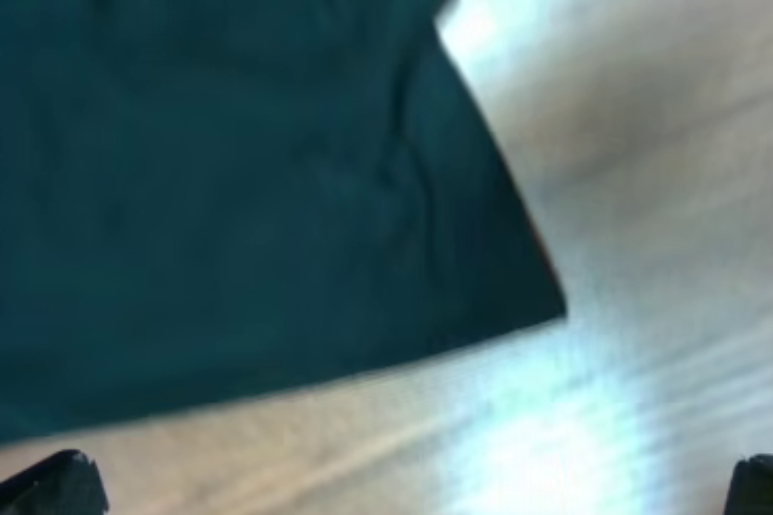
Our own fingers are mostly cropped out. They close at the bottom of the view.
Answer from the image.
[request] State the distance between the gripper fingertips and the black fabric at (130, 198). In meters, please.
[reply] 0.258 meters.
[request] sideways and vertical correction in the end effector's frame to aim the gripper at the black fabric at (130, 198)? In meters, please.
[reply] 0.130 meters to the left / 0.041 meters down.
